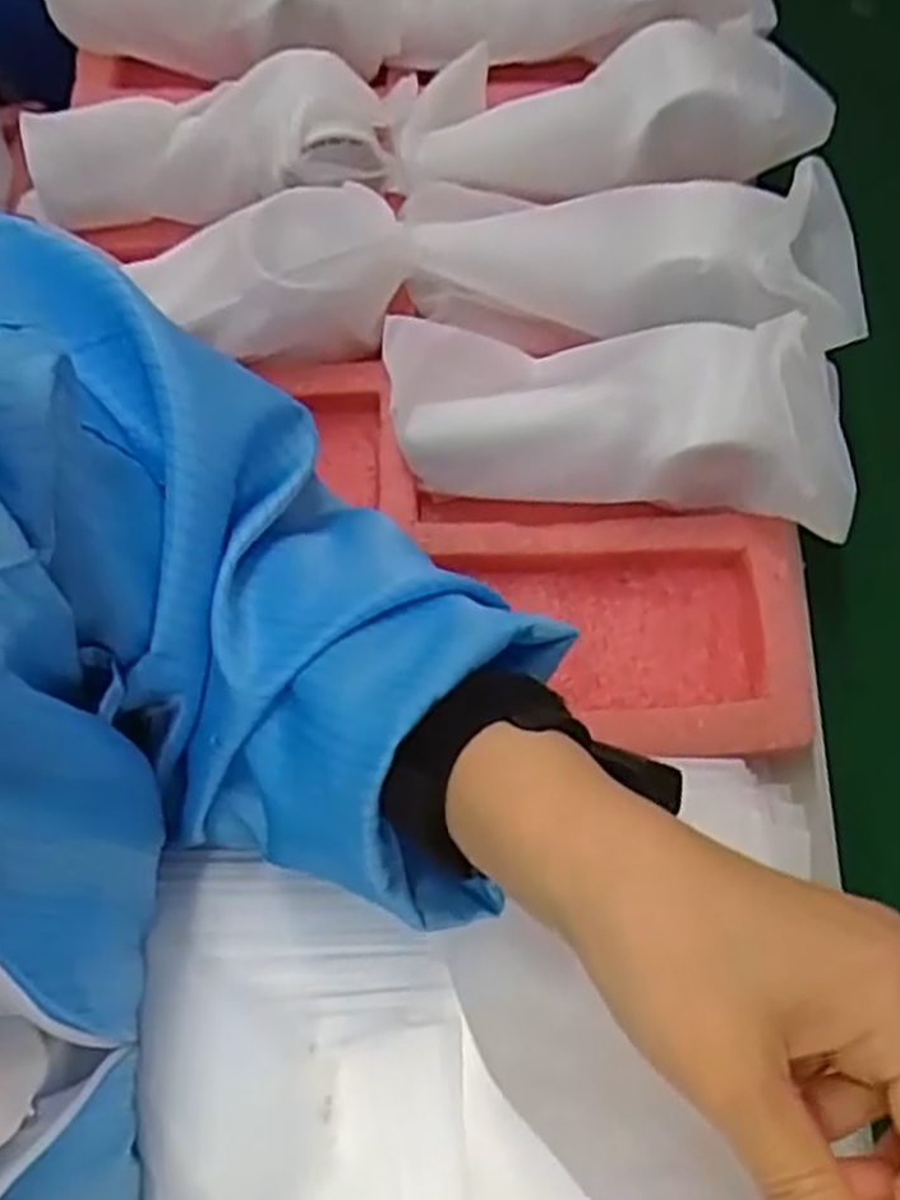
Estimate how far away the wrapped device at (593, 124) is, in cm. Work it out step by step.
Endpoints: (394, 140), (828, 96)
Real size ≈ 19.4 cm
Apparent size = sqrt((828 - 394)^2 + (140 - 96)^2) = 436 px
Focal length ≈ 960 px
Depth = focal length * real size / apparent size = 960 * 19.4 / 436 = 42.7 cm
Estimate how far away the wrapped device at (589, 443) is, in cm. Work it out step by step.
Endpoints: (393, 428), (842, 425)
Real size ≈ 18.7 cm
Apparent size = sqrt((842 - 393)^2 + (428 - 425)^2) = 449 px
Depth = focal length * real size / apparent size = 960 * 18.7 / 449 = 40.0 cm
